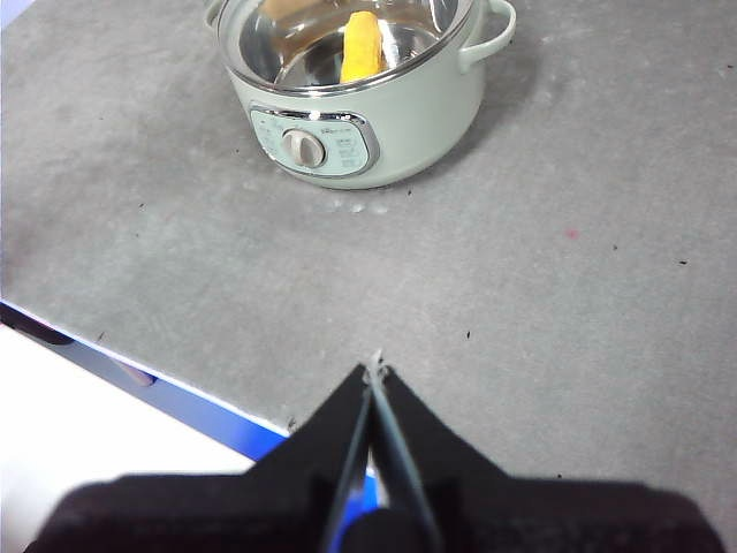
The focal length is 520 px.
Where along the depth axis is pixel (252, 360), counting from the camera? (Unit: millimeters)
457 millimeters
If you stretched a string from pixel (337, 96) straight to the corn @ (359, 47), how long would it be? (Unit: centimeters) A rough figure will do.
14 centimeters
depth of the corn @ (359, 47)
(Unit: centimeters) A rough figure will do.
52 centimeters
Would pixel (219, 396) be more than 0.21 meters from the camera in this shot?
Yes
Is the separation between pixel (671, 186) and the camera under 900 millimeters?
Yes
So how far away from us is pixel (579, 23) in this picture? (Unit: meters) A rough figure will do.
0.59 meters
